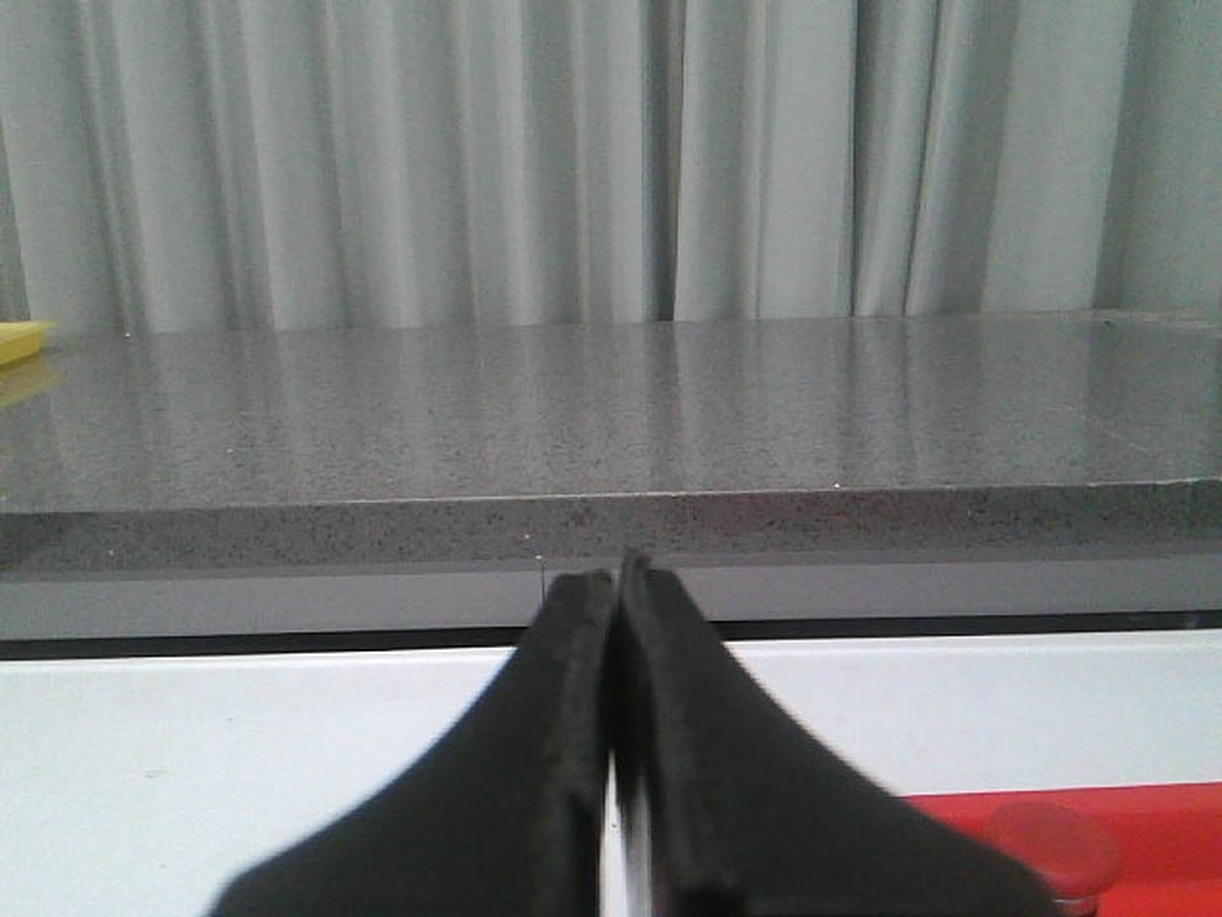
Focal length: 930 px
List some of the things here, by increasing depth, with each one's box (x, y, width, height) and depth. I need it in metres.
1. red cylindrical object: [985, 800, 136, 117]; 0.281 m
2. red tray: [909, 783, 313, 134]; 0.369 m
3. yellow object: [0, 321, 55, 46]; 0.978 m
4. gray curtain: [0, 0, 1222, 332]; 1.058 m

